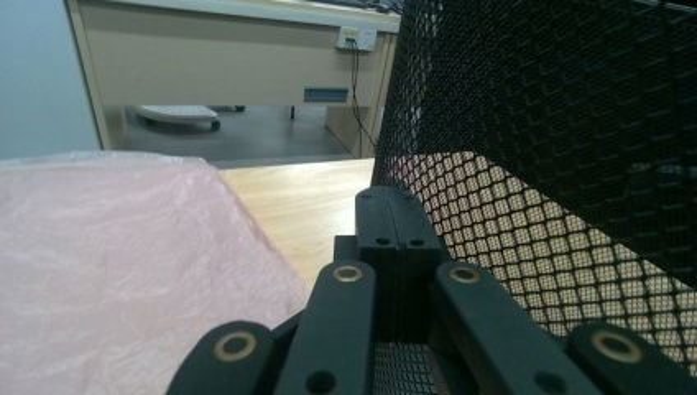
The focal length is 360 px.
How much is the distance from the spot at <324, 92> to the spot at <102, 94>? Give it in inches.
around 33.6 inches
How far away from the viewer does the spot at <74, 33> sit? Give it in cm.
around 114.4 centimeters
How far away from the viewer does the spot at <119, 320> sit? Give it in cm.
around 28.6 centimeters
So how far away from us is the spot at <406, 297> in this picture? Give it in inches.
around 3.3 inches
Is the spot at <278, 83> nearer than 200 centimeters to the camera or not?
yes
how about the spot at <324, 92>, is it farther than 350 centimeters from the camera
no
